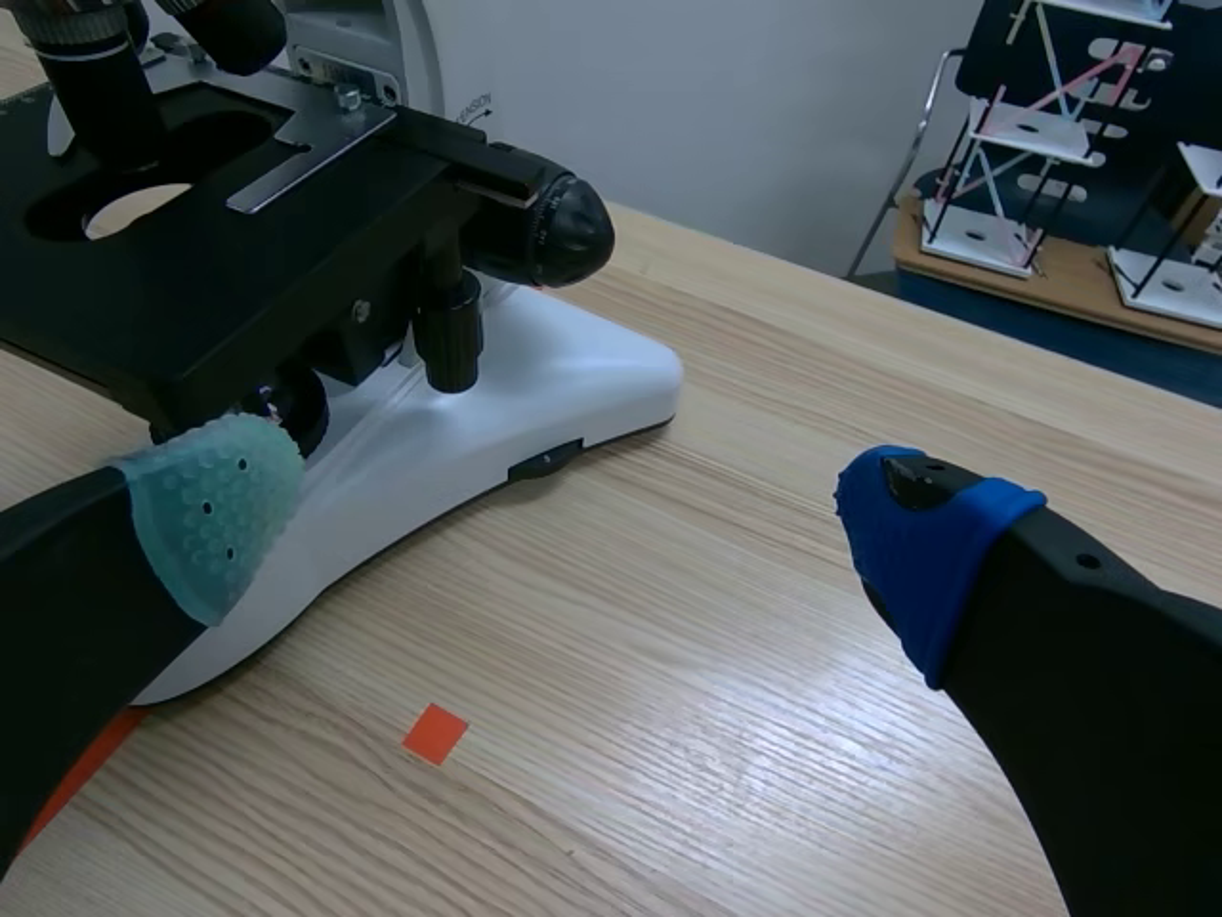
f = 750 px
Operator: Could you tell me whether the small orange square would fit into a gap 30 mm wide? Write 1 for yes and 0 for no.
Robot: 1
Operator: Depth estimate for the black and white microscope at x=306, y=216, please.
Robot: about 209 mm
